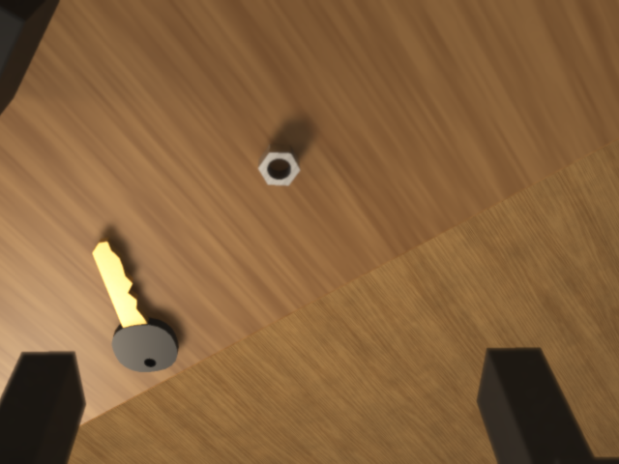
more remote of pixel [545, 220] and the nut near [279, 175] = Pixel [545, 220].
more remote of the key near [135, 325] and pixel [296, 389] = Pixel [296, 389].
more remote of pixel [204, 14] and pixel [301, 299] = Pixel [301, 299].
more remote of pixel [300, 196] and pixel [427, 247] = Pixel [427, 247].
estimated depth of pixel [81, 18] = 16.4 centimetres.
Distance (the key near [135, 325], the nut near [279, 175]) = 7.0 centimetres.
